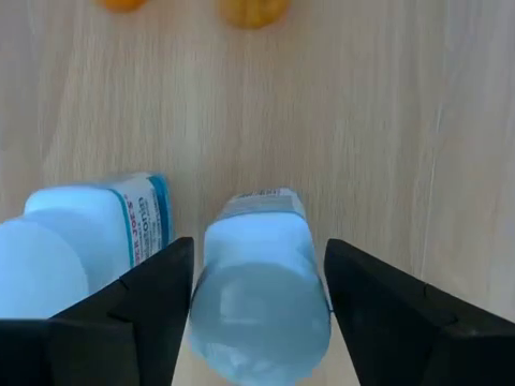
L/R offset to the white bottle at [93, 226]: 5.4 cm left
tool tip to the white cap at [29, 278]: 6.8 cm
